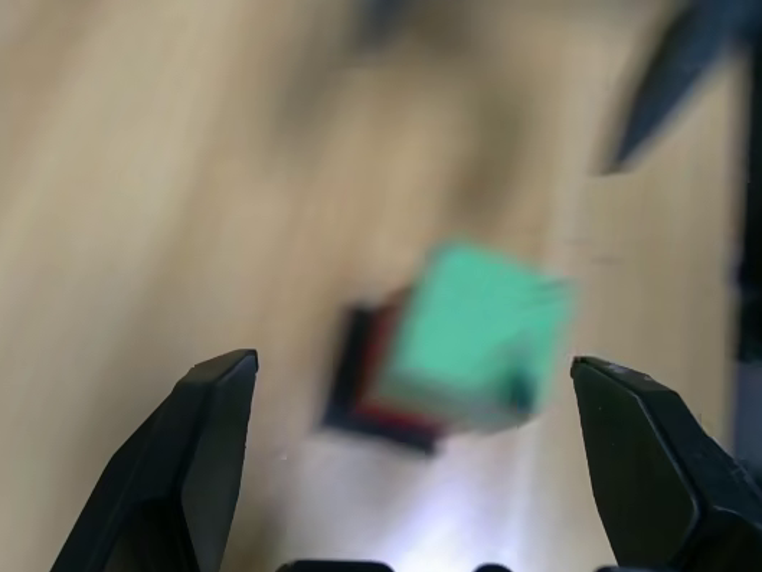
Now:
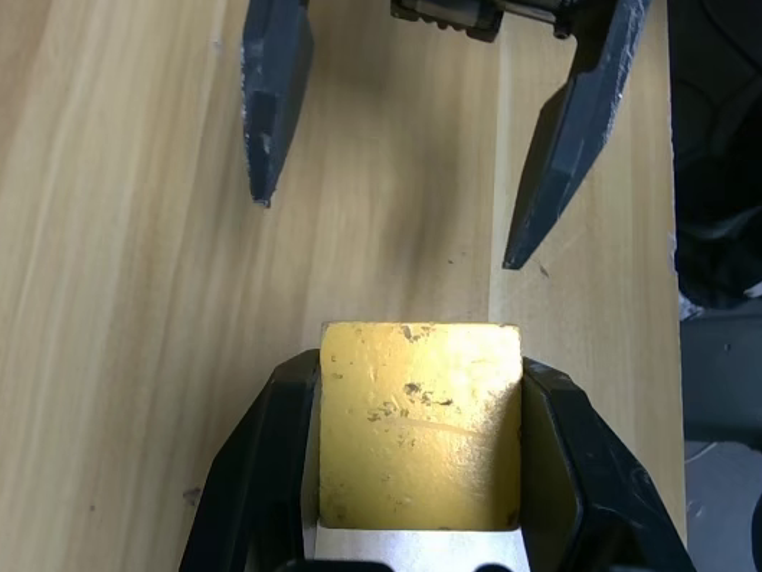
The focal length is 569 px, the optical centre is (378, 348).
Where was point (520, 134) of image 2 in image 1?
[589, 124]
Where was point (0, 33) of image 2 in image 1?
out of view
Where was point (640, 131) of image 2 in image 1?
[704, 143]
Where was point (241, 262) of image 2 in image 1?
[296, 192]
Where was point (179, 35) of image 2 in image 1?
out of view
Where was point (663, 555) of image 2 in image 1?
on the gripper
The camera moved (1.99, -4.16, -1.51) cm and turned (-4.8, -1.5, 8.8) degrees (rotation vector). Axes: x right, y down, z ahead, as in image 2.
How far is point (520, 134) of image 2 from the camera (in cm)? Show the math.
Same point in image 1: (589, 124)
Lens distortion: small
Corrected for the turn = (589, 124) rotated by (4.8, 1.5, -8.8) degrees = (572, 32)
Disparity in y = 32 - 134 = -102 px
Pixels from centre = 32 - 348 = -316 px
Depth = (focal length * move down - pixels from centre * move ahead) / disparity = (569 * (-4.16) - (-316) * (-1.51)) / (-102) = (-2367.04 - 477.16) / (-102) = -2844.2 / (-102) = 27.9 cm
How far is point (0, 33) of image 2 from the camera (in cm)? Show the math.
Same point in image 1: out of view, so can't triangulate
Depth: about 25.6 cm
